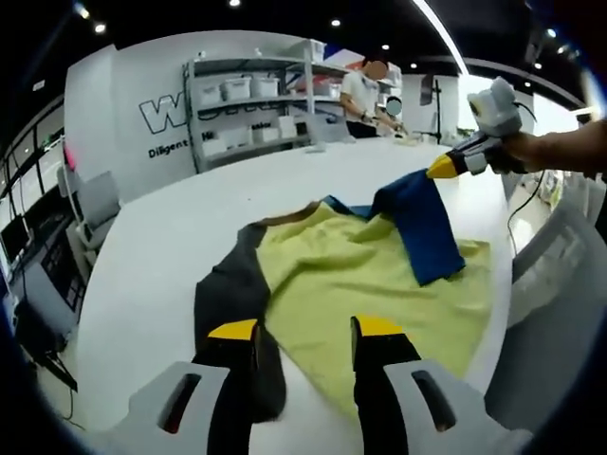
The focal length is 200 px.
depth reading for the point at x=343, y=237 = 32.6 centimeters
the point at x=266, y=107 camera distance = 261.2 centimeters
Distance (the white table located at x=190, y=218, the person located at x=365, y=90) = 180.9 centimeters
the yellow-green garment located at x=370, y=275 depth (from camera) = 24.7 centimeters
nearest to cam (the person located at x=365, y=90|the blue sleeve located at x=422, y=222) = the blue sleeve
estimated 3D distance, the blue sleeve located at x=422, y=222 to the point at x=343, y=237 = 12.9 centimeters
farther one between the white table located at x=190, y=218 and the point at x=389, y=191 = the white table located at x=190, y=218
